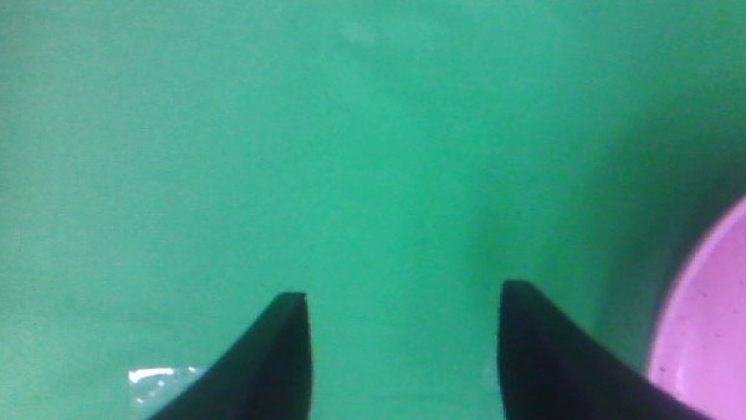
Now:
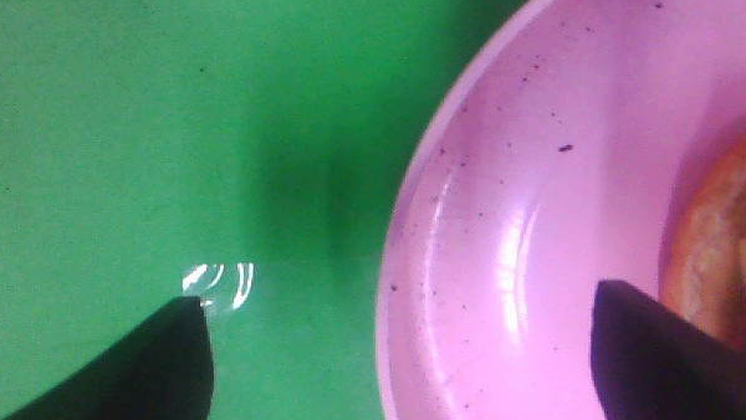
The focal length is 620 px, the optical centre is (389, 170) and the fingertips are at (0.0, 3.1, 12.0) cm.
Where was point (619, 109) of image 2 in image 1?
out of view
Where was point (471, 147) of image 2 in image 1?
[712, 284]
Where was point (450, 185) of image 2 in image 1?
[696, 308]
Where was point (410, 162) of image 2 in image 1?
[669, 287]
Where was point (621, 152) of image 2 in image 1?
out of view
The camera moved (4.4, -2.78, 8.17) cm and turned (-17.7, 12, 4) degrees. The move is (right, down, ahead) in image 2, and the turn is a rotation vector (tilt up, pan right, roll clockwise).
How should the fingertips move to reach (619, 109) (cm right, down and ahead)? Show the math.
In image 1: out of view, so can't triangulate
Depth by eye ≈ 16.5 cm
Right of the camera = (x - centre x) * depth / focal length = (619 - 389) * 16.5 / 620 = 6.1 cm
Down from the camera = (y - centre y) * depth / focal length = (109 - 170) * 16.5 / 620 = -1.6 cm
From the fingertips = (right, down, depth) - fingertips = (6.1, -1.6, 16.5) - (0.0, 3.1, 12.0) = (6.1, -4.7, 4.5) cm
Between the fingers? no
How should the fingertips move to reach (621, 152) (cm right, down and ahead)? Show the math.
In image 1: out of view, so can't triangulate
Depth by eye ≈ 16.8 cm
Right of the camera = (x - centre x) * depth / focal length = (621 - 389) * 16.8 / 620 = 6.3 cm
Down from the camera = (y - centre y) * depth / focal length = (152 - 170) * 16.8 / 620 = -0.5 cm
From the fingertips = (right, down, depth) - fingertips = (6.3, -0.5, 16.8) - (0.0, 3.1, 12.0) = (6.3, -3.6, 4.8) cm
Between the fingers? no
